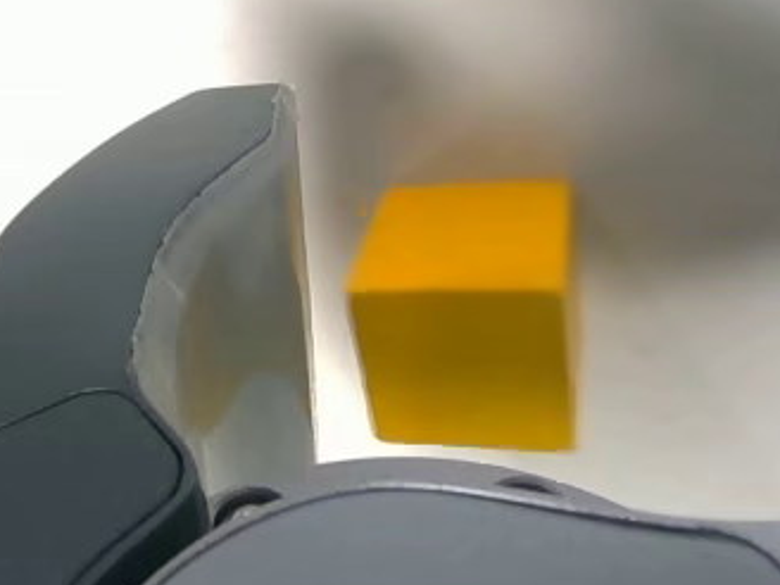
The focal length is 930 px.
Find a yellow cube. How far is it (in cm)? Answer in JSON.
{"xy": [472, 312], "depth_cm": 17.0}
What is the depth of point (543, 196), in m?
0.192
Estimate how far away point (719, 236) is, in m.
0.192
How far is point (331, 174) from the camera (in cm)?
21.2
